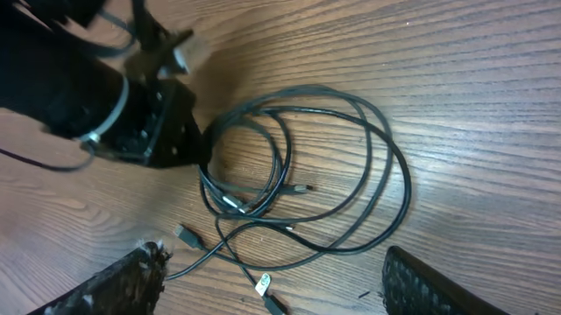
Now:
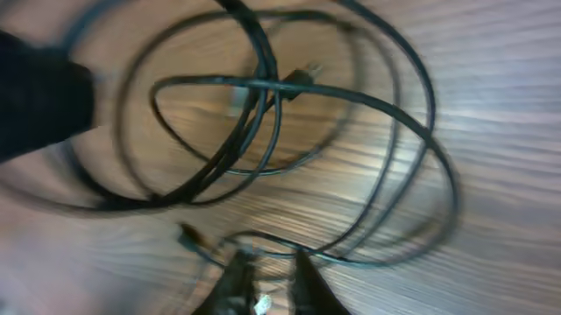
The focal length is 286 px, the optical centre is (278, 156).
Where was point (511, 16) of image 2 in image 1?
[470, 46]
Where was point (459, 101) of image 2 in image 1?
[432, 111]
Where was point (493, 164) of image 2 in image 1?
[458, 162]
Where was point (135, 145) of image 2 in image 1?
hidden
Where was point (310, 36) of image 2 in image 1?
[311, 55]
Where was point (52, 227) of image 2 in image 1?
[52, 225]
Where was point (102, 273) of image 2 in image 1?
[103, 268]
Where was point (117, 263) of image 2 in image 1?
[118, 258]
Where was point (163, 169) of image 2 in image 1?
hidden
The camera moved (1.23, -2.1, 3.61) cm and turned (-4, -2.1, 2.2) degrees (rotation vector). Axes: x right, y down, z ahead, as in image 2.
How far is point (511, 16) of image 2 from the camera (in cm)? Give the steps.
In image 1: (470, 46)
Lens distortion: small
Corrected for the turn = (470, 46) rotated by (4, 2.1, -2.2) degrees = (487, 11)
Shift in x = 487 − 511 = -24 px
Pixels from centre = 487 − 278 = 209 px
Depth = (focal length × move right − pixels from centre × move ahead) / shift = (286 × 1.23 − 209 × 3.61) / (-24) = (351.78 − 754.49) / (-24) = -402.71 / (-24) = 16.8 cm
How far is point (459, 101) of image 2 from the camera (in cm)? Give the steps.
In image 1: (432, 111)
Lens distortion: small
Corrected for the turn = (432, 111) rotated by (4, 2.1, -2.2) degrees = (446, 83)
Shift in y = 83 − 101 = -18 px
Pixels from centre = 83 − 156 = -73 px
Depth = (focal length × move down − pixels from centre × move ahead) / shift = (286 × (-2.1) − (-73) × 3.61) / (-18) = (-600.6 − (-263.53)) / (-18) = -337.07 / (-18) = 18.7 cm
